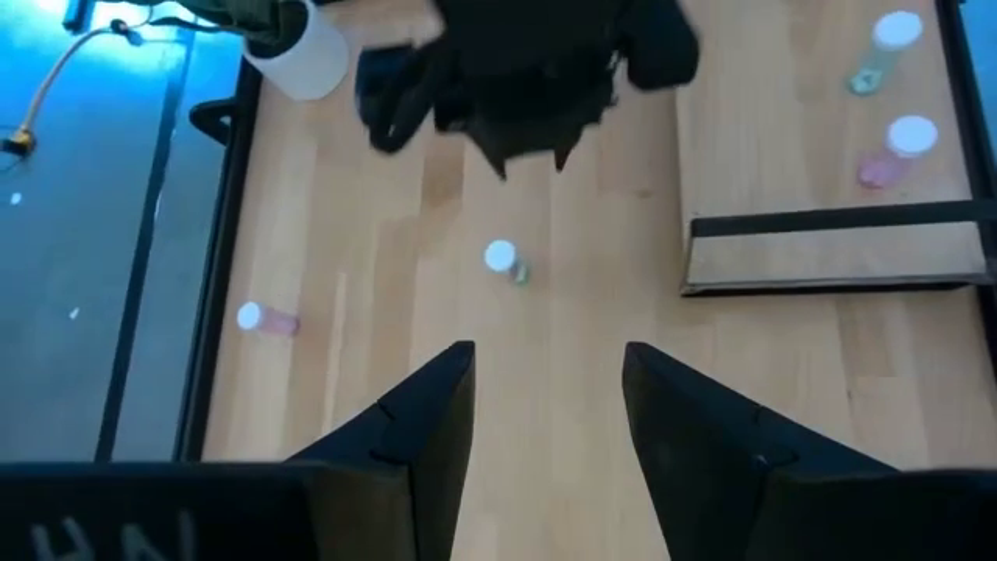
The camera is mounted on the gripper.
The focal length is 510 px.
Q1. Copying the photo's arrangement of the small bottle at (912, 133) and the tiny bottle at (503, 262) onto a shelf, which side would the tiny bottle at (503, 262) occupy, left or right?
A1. left

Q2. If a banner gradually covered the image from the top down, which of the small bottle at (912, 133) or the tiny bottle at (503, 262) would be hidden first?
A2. the small bottle

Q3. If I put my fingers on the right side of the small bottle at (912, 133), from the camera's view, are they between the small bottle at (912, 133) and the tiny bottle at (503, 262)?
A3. no

